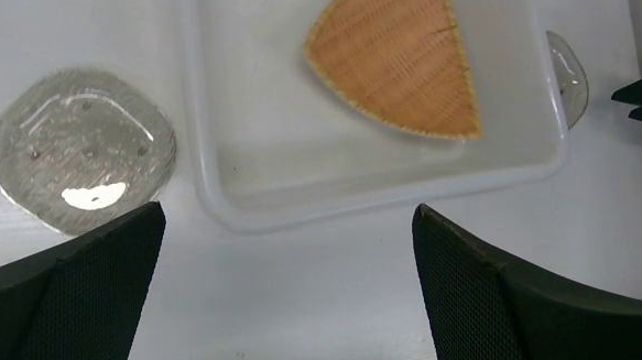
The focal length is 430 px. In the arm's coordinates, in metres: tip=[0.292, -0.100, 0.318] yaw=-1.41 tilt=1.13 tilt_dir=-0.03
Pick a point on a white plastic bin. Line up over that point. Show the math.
White plastic bin: pixel (281, 213)
Spot straight below the gripper: (181, 235)
Error right in the image ≈ 0.059 m
Error up in the image ≈ 0.016 m
Image right, in the arm's axes = (cos(yaw), sin(yaw)) = (cos(-1.41), sin(-1.41)) = (0.160, -0.987)
Image up, in the arm's axes = (-sin(yaw), cos(yaw)) = (0.987, 0.160)
Move = error right × image right + error up × image up = 0.059 × (0.160, -0.987) + 0.016 × (0.987, 0.160) = (0.025, -0.056) m
Target = tip + move = (0.292, -0.100) + (0.025, -0.056) = (0.317, -0.156) m
Length of the move = √(0.025² + (-0.056)²) = 0.061 m
Already lined up (within 0.02 m)? 0.061 ≥ 0.02, so no
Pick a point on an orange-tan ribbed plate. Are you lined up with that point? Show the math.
Orange-tan ribbed plate: pixel (402, 47)
Spot straight below the gripper: (181, 235)
Error right in the image ≈ 0.243 m
Error up in the image ≈ 0.231 m
Image right, in the arm's axes = (cos(yaw), sin(yaw)) = (cos(-1.41), sin(-1.41)) = (0.160, -0.987)
Image up, in the arm's axes = (-sin(yaw), cos(yaw)) = (0.987, 0.160)
Move = error right × image right + error up × image up = 0.243 × (0.160, -0.987) + 0.231 × (0.987, 0.160) = (0.267, -0.203) m
Target = tip + move = (0.292, -0.100) + (0.267, -0.203) = (0.559, -0.303) m
Length of the move = √(0.267² + (-0.203)²) = 0.335 m
Lined up (within 0.02 m)? 0.335 ≥ 0.02, so no
